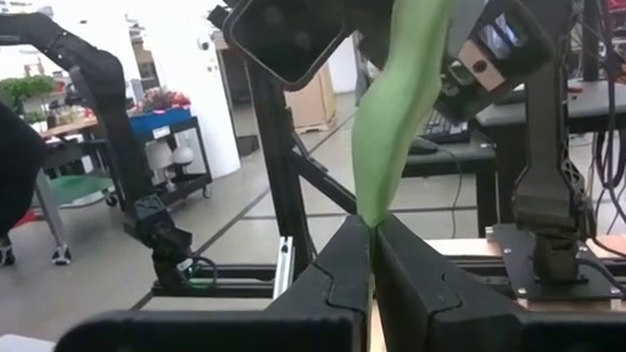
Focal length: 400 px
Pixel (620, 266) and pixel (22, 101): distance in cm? 355
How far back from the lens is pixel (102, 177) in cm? 363
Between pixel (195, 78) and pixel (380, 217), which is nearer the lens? pixel (380, 217)
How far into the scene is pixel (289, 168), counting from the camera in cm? 55
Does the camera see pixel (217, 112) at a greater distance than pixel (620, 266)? Yes
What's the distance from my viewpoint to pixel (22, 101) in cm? 293
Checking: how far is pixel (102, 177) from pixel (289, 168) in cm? 359
